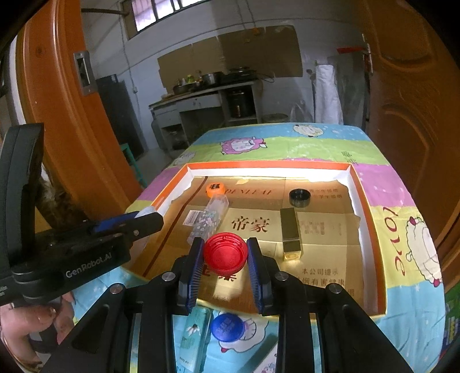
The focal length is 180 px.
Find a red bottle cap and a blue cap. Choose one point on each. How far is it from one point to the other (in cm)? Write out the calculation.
Red bottle cap: pixel (226, 252), depth ≈ 11.8 cm
Blue cap: pixel (227, 327), depth ≈ 12.4 cm
Difference across the image ≈ 7.5 cm
Depth difference = 12.4 − 11.8 = 0.6 cm
Distance = √(difference across the image² + depth difference²) = √(7.5² + 0.6²) = 7.5 cm
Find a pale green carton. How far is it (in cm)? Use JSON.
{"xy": [193, 338], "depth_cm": 12.0}
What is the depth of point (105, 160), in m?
0.27
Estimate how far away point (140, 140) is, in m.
2.67
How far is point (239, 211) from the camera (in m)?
0.24
